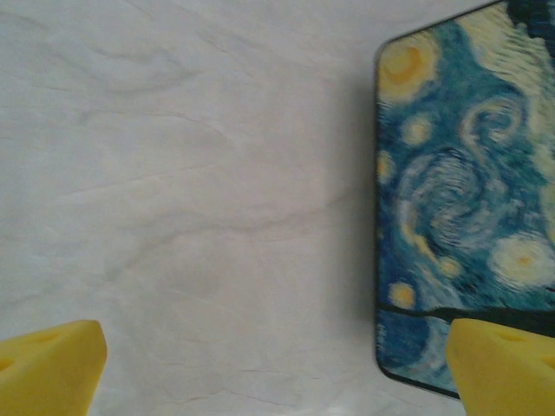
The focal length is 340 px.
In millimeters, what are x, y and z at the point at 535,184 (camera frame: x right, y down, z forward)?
(143, -14, 184)

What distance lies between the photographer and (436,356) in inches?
8.45

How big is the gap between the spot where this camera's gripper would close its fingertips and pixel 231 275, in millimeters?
163

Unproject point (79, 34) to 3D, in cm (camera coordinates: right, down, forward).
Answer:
(-13.0, -11.8, 22.7)

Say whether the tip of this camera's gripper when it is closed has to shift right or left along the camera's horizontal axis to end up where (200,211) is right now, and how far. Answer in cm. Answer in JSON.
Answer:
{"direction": "left", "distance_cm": 5.3}

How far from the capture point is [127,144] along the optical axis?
0.765ft

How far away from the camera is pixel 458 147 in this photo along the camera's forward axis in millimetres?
212

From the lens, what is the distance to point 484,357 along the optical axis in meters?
0.078

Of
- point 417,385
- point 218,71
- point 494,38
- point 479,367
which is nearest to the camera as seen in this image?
point 479,367

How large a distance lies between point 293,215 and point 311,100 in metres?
0.096

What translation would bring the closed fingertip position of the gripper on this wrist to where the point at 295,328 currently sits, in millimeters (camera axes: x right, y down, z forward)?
(17, 59, 174)

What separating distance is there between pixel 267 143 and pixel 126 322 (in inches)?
6.45

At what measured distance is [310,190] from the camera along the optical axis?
27.7 centimetres

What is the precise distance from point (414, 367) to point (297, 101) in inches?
8.39

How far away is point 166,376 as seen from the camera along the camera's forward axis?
234mm

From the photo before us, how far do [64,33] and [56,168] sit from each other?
0.298ft

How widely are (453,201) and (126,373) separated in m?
0.241

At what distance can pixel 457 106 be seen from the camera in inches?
8.38

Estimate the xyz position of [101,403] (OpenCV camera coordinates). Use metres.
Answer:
(-0.112, 0.127, 0.221)

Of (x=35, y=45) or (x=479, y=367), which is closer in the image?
(x=479, y=367)

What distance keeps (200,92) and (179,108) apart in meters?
0.020

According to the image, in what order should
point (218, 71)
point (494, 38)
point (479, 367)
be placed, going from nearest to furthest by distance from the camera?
point (479, 367)
point (494, 38)
point (218, 71)

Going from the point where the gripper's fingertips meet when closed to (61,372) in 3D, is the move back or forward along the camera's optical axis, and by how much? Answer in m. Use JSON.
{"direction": "back", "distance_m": 0.017}

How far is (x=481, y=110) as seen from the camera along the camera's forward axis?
20.3cm

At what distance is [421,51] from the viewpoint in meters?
0.231

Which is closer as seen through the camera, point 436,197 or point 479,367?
point 479,367

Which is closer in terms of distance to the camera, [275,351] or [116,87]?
[116,87]
